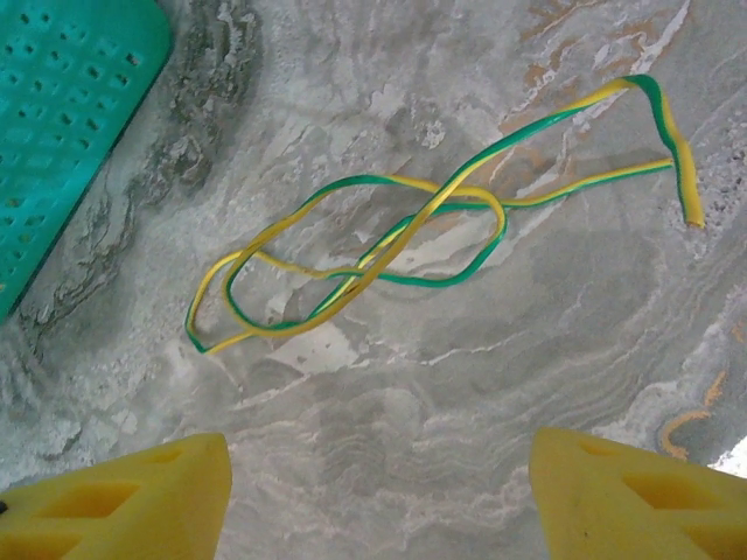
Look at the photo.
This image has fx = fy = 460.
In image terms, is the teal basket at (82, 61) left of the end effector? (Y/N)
Y
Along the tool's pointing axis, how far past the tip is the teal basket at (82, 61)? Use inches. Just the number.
4.2
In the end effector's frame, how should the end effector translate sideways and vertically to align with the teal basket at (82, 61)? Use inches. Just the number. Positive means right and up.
[-4.1, 2.9]
